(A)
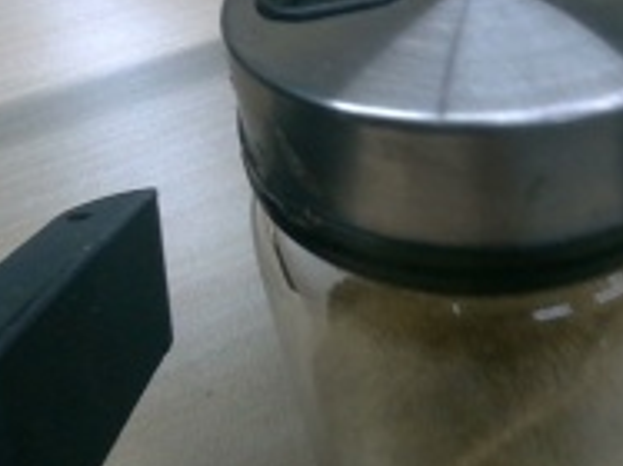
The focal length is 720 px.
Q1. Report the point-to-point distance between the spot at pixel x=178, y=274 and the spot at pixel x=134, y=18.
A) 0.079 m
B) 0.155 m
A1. B) 0.155 m

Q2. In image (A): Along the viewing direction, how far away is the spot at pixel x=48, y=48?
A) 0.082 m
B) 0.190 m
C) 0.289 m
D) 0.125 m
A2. C) 0.289 m

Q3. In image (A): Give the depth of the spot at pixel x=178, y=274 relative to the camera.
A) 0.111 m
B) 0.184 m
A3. B) 0.184 m

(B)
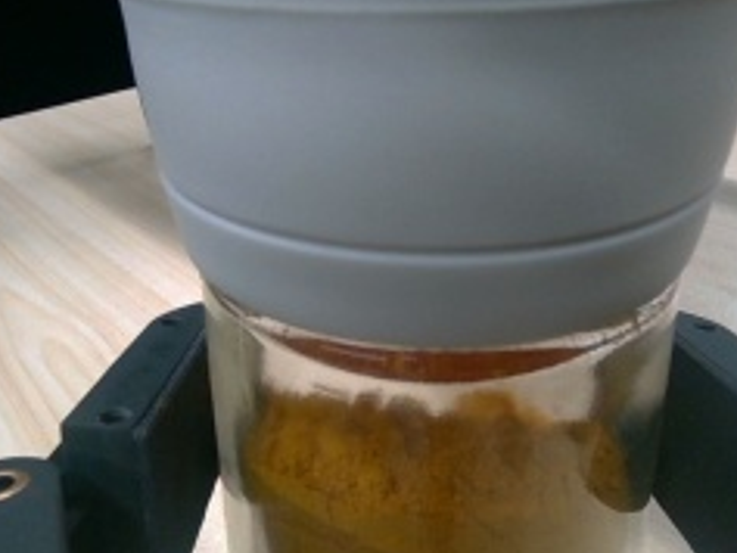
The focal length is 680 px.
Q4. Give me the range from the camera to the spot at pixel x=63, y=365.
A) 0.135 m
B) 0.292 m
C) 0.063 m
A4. B) 0.292 m

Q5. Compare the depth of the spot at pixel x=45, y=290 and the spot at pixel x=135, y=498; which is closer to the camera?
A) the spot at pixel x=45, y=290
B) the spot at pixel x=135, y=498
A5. B) the spot at pixel x=135, y=498

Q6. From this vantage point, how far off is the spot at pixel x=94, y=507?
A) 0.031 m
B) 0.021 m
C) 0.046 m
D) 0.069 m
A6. D) 0.069 m

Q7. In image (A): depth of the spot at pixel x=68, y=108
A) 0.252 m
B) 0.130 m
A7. A) 0.252 m

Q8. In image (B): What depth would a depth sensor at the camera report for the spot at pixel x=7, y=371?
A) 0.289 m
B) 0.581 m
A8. A) 0.289 m

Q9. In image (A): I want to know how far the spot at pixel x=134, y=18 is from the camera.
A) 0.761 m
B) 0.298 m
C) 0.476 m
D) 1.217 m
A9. B) 0.298 m

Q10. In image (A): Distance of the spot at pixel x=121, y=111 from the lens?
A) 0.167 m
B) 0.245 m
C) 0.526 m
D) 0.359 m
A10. B) 0.245 m

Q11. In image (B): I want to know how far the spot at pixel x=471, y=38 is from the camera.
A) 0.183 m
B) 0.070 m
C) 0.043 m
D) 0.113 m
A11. C) 0.043 m

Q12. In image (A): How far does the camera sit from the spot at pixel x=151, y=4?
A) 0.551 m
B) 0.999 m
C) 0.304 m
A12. C) 0.304 m

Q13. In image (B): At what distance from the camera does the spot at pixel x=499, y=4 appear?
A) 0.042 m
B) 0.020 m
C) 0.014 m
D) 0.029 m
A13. A) 0.042 m

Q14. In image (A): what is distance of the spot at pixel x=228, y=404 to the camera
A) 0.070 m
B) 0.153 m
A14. B) 0.153 m

